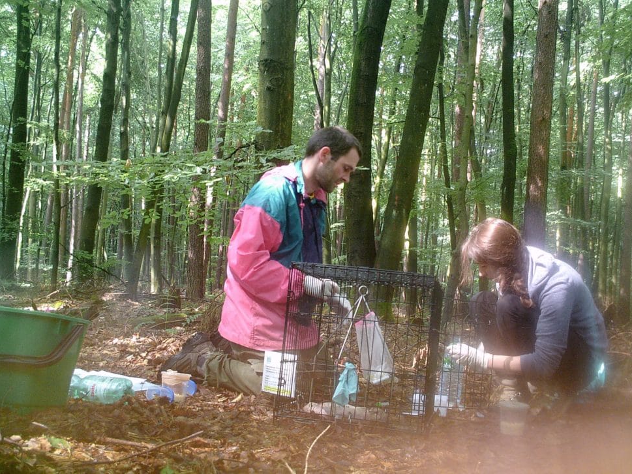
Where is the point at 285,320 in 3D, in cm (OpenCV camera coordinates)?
(-18, 49, 296)

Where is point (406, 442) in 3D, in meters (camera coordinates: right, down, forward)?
(0.49, 1.11, 2.72)

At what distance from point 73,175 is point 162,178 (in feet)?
5.48

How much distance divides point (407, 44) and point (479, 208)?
13.1 ft

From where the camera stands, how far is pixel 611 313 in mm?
9895

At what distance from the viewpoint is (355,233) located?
6.42 m

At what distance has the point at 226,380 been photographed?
11.2ft

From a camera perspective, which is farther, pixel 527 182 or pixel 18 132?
pixel 18 132

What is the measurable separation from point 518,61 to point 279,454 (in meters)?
20.1

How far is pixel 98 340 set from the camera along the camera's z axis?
524cm

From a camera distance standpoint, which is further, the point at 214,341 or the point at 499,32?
the point at 499,32

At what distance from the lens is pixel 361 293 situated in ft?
9.69

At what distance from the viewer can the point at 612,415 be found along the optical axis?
341 cm

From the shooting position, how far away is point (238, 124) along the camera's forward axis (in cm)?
518

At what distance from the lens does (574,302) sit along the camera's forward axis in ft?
9.86

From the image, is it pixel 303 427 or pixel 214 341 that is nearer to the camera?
pixel 303 427

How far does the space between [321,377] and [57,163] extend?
3248 mm

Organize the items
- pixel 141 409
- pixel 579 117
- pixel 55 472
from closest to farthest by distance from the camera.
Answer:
pixel 55 472, pixel 141 409, pixel 579 117

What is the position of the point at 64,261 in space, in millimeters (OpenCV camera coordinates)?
(-7715, 760, 15461)

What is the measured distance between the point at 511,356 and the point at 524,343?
182mm

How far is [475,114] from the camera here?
13.9 m

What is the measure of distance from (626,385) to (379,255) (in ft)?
9.20

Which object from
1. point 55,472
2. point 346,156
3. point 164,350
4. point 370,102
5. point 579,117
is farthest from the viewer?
point 579,117
